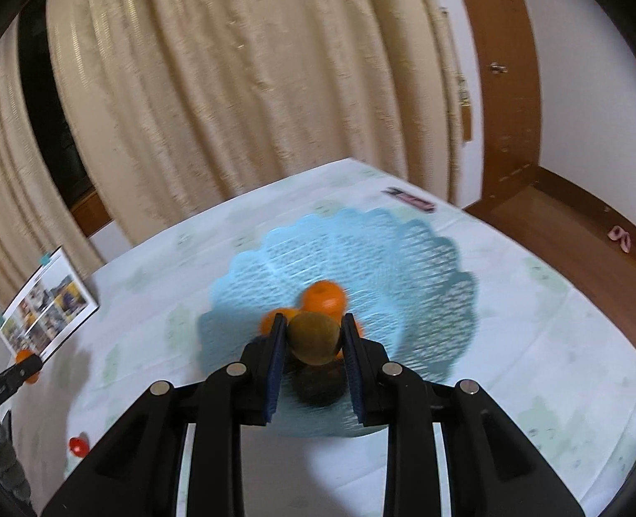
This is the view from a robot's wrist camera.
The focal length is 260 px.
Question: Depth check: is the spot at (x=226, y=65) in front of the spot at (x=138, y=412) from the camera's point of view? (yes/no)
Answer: No.

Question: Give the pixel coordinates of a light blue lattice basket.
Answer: (x=439, y=276)

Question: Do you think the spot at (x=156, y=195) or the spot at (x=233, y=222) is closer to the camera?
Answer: spot at (x=233, y=222)

